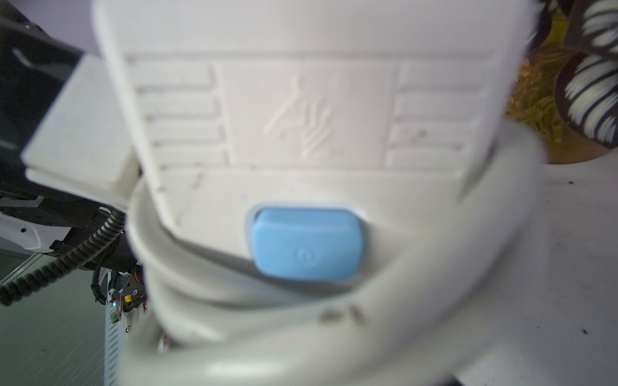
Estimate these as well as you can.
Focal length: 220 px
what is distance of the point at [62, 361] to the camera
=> Approximately 15.8 in.
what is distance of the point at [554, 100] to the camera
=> Approximately 8.9 in.
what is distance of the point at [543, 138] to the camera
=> Approximately 10.2 in.
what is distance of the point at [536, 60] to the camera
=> Approximately 8.5 in.
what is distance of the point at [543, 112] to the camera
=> Approximately 9.4 in.
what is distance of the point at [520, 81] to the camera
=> Approximately 9.3 in.
